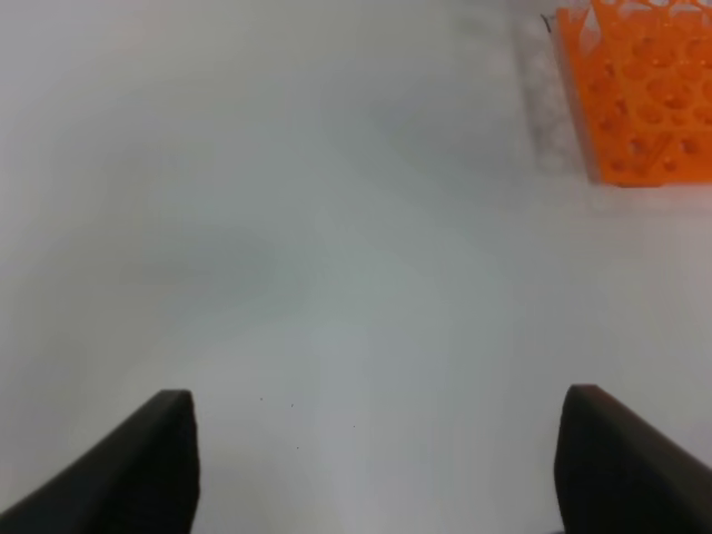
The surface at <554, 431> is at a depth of 35.7 cm.
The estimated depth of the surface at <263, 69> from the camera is 47.2 cm.
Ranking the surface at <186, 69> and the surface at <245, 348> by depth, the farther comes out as the surface at <186, 69>.
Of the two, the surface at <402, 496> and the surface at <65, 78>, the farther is the surface at <65, 78>.
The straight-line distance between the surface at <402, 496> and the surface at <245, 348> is 11.3 cm.
